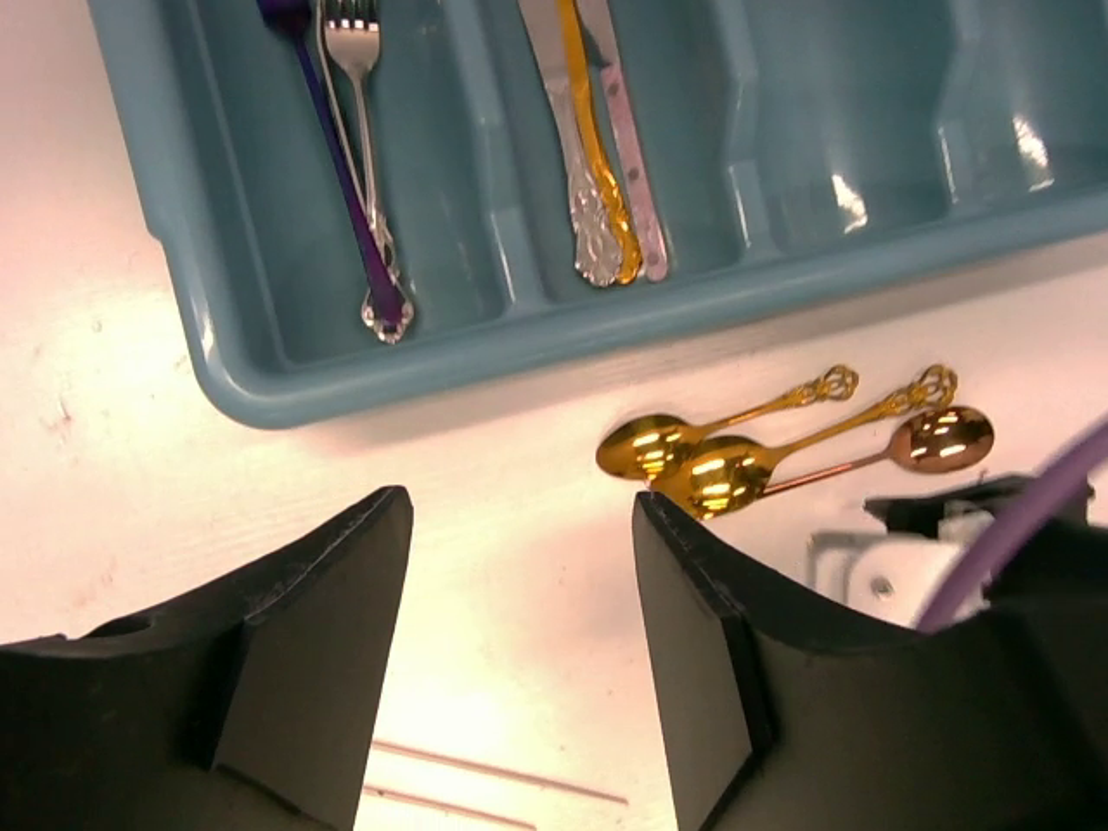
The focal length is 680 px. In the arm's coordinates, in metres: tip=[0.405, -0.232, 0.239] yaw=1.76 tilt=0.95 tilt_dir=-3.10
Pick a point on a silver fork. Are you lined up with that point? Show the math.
Silver fork: pixel (354, 59)
Where the gripper would land, going straight down: (457, 479)
Offset right in the image: about -0.056 m
Offset up in the image: about 0.209 m
Image right, in the arm's axes = (cos(yaw), sin(yaw)) = (cos(1.76), sin(1.76)) = (-0.188, 0.982)
Image up, in the arm's axes = (-sin(yaw), cos(yaw)) = (-0.982, -0.188)
Move = offset right * image right + offset up * image up = -0.056 * (-0.188, 0.982) + 0.209 * (-0.982, -0.188) = (-0.195, -0.094) m
New position = tip + move = (0.405, -0.232) + (-0.195, -0.094) = (0.210, -0.326) m
Distance to move = sqrt((-0.195)^2 + (-0.094)^2) = 0.216 m
Lined up (within 0.02 m)? 0.216 >= 0.02, so no
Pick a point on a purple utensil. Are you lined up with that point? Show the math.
Purple utensil: pixel (355, 205)
Where the gripper would land, going straight down: (457, 479)
Offset right in the image: about -0.053 m
Offset up in the image: about 0.135 m
Image right, in the arm's axes = (cos(yaw), sin(yaw)) = (cos(1.76), sin(1.76)) = (-0.188, 0.982)
Image up, in the arm's axes = (-sin(yaw), cos(yaw)) = (-0.982, -0.188)
Move = offset right * image right + offset up * image up = -0.053 * (-0.188, 0.982) + 0.135 * (-0.982, -0.188) = (-0.123, -0.077) m
New position = tip + move = (0.405, -0.232) + (-0.123, -0.077) = (0.282, -0.309) m
Distance to move = sqrt((-0.123)^2 + (-0.077)^2) = 0.145 m
Lined up (within 0.02 m)? 0.145 >= 0.02, so no
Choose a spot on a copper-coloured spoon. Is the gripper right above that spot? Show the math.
Copper-coloured spoon: pixel (944, 438)
Where the gripper would land, going straight down: (457, 479)
Offset right in the image: about 0.279 m
Offset up in the image: about 0.024 m
Image right, in the arm's axes = (cos(yaw), sin(yaw)) = (cos(1.76), sin(1.76)) = (-0.188, 0.982)
Image up, in the arm's axes = (-sin(yaw), cos(yaw)) = (-0.982, -0.188)
Move = offset right * image right + offset up * image up = 0.279 * (-0.188, 0.982) + 0.024 * (-0.982, -0.188) = (-0.076, 0.269) m
New position = tip + move = (0.405, -0.232) + (-0.076, 0.269) = (0.329, 0.037) m
Distance to move = sqrt((-0.076)^2 + 0.269^2) = 0.280 m
Lined up (within 0.02 m)? 0.280 >= 0.02, so no
